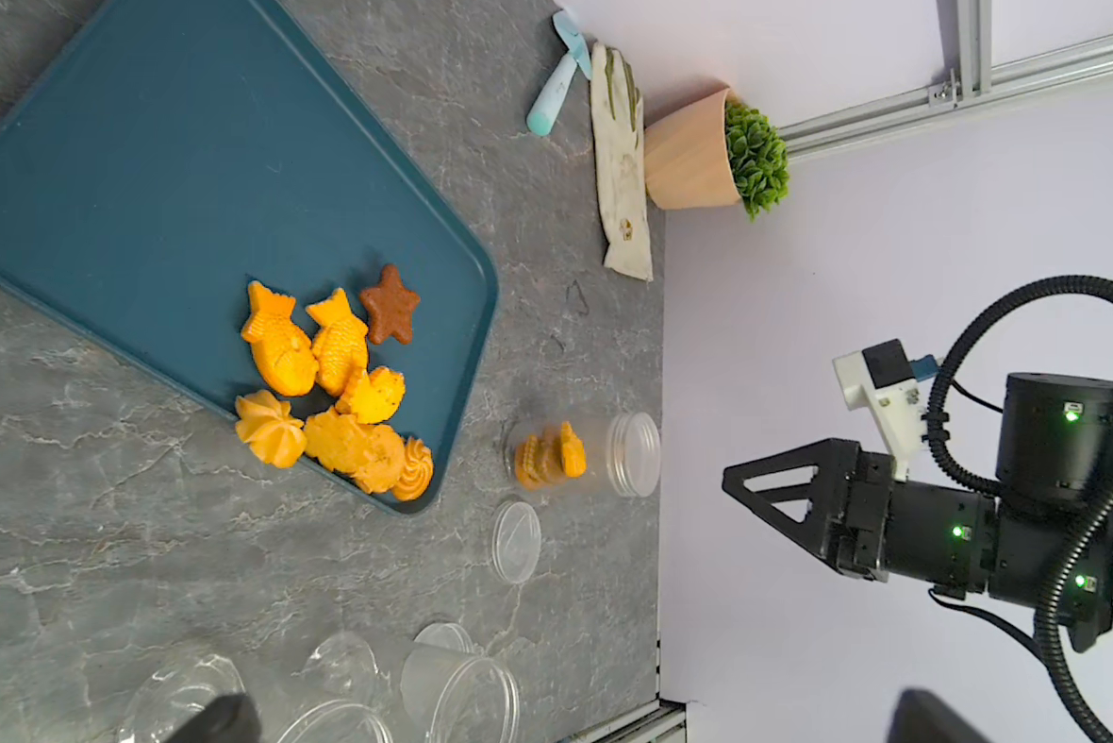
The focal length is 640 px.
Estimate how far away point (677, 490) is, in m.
0.889
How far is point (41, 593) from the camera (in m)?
0.270
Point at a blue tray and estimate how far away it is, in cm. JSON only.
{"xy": [188, 168], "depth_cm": 33.4}
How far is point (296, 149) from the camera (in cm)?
39.0
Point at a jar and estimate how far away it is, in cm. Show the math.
Pixel: (546, 443)
Opposite edges: (506, 455), (659, 455)
Size in the image = 659 - 506 = 153 px
True size: about 13.2 cm
Distance = focal length * true size / size in the image = 640 * 13.2 / 153 = 55.2 cm
